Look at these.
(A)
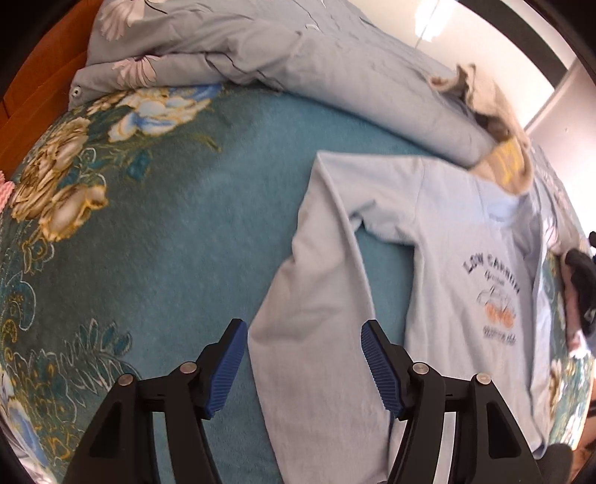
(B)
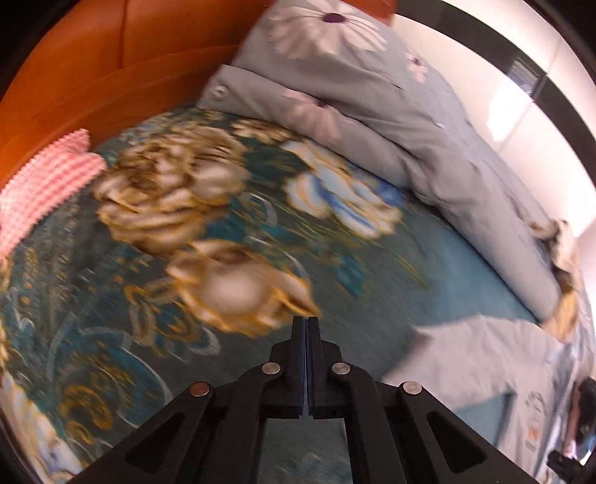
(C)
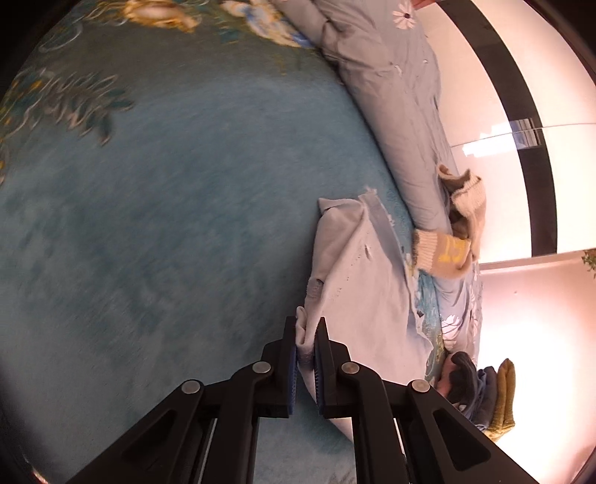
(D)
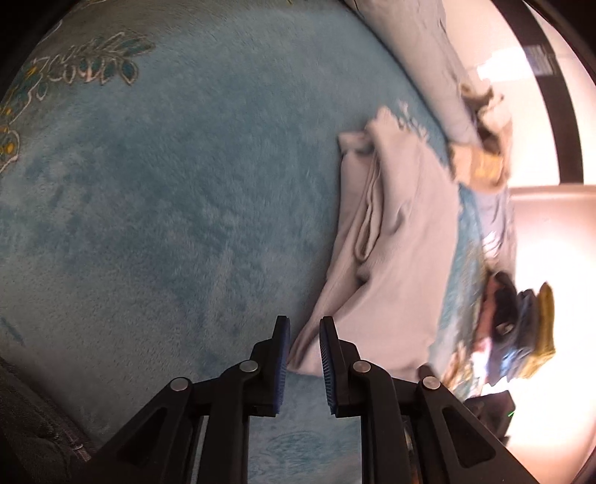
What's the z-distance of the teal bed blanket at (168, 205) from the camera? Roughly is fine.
10 centimeters
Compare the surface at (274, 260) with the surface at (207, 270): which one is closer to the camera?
The surface at (207, 270)
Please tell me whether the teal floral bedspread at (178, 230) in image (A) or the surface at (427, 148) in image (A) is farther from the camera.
The surface at (427, 148) in image (A)
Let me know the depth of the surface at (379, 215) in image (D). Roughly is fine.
16 centimeters
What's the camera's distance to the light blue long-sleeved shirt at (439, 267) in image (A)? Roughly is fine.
19 centimeters
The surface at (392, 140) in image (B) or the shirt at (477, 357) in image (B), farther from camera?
The surface at (392, 140) in image (B)
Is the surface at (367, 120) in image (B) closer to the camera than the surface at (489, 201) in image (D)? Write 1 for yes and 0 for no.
1
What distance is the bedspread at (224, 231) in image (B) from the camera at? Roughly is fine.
21 centimeters
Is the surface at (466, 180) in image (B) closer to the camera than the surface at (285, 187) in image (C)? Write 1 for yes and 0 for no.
0
